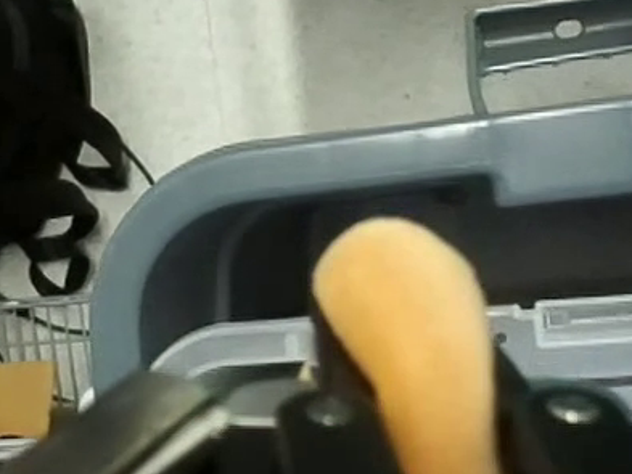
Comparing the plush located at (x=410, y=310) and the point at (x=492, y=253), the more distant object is the point at (x=492, y=253).
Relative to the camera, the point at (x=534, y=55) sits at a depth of 17.9in.
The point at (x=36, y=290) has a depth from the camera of 56.3in.
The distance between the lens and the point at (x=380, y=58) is 53.2in.
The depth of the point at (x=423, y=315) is 5.9in.
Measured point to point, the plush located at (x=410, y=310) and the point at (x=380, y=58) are 48.1in apart.
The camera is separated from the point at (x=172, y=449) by 4.7in.
